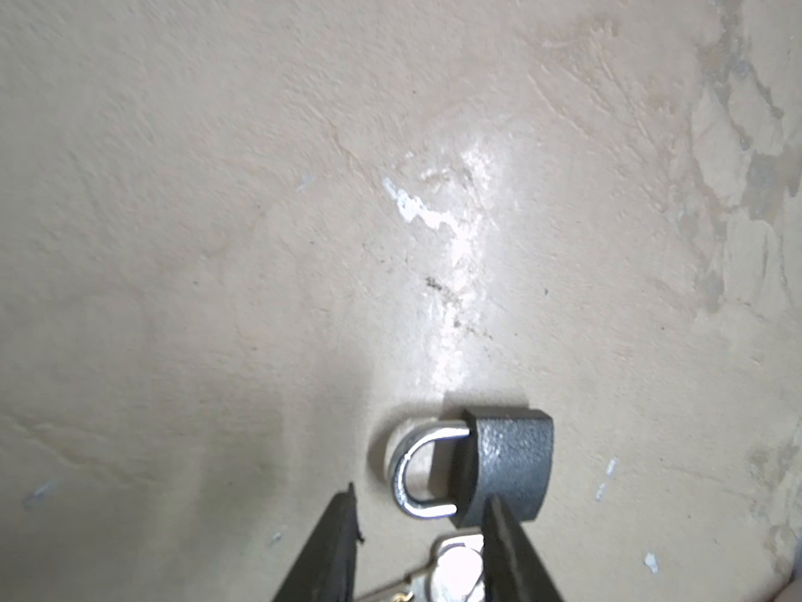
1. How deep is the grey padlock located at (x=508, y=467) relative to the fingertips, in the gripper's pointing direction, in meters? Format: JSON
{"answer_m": 0.028}
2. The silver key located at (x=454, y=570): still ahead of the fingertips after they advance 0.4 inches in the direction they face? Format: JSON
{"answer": true}
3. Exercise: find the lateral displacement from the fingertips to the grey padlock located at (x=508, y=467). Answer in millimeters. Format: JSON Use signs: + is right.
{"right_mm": 27}
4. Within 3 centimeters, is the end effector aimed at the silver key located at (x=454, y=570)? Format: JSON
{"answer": false}
